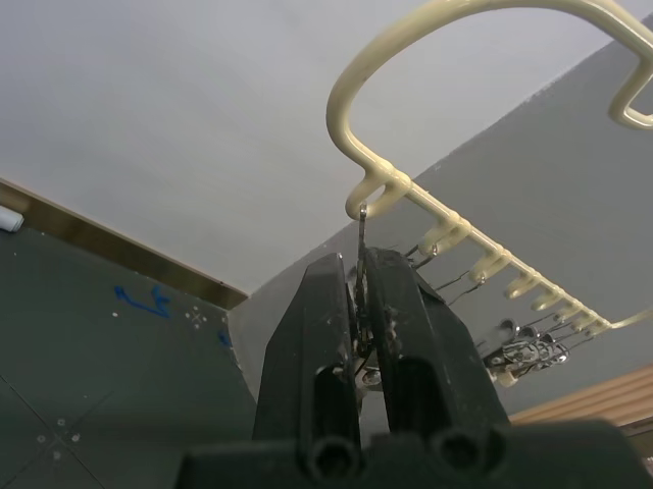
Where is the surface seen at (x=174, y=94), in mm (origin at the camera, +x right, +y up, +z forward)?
(-294, 284, 772)

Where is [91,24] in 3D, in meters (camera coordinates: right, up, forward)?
(-0.398, 0.364, 0.671)

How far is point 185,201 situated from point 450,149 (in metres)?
0.649

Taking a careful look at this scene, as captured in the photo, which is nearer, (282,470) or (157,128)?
(282,470)

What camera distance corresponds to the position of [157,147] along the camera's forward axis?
2.763 ft

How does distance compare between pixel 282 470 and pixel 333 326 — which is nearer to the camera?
pixel 282 470

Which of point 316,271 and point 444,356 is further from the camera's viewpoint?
point 316,271

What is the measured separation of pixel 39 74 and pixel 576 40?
1.042 metres

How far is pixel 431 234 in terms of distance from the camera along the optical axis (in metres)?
0.168

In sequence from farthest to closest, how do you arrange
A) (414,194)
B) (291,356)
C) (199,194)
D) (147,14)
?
(199,194) > (147,14) > (414,194) > (291,356)

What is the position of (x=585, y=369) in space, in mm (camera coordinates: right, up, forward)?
(297, -148, 463)

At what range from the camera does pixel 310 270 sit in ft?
0.311

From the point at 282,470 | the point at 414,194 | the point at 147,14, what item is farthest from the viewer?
the point at 147,14

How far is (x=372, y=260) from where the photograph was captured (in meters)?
0.090

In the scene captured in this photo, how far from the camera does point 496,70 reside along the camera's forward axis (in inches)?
33.45

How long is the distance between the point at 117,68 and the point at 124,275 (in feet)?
1.582

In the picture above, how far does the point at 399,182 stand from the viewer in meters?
0.122

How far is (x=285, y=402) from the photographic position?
6.3 cm

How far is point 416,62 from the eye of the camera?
80.6 cm

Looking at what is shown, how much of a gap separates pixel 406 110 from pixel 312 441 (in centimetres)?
90.1

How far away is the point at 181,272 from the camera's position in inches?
42.59

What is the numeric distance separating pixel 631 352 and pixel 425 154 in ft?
2.103

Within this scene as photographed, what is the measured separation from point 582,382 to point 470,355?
49.5cm
